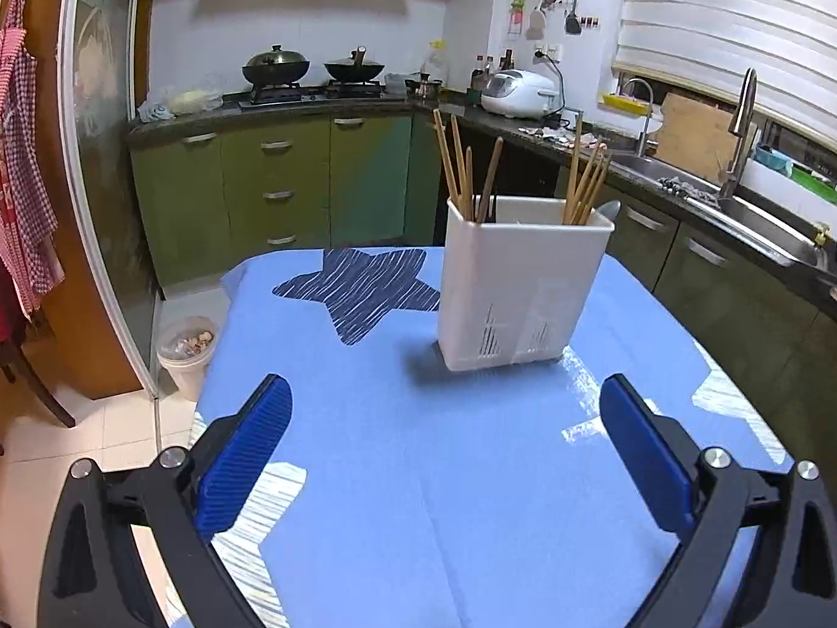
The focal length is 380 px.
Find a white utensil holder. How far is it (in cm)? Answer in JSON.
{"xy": [519, 289], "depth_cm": 31.9}
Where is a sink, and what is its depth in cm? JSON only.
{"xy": [748, 216], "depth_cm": 80.0}
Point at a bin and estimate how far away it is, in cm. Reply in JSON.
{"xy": [187, 347], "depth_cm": 100.8}
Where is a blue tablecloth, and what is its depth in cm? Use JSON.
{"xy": [449, 485], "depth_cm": 25.6}
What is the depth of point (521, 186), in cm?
119.4
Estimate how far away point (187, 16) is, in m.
1.20
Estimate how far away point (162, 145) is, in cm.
109.5
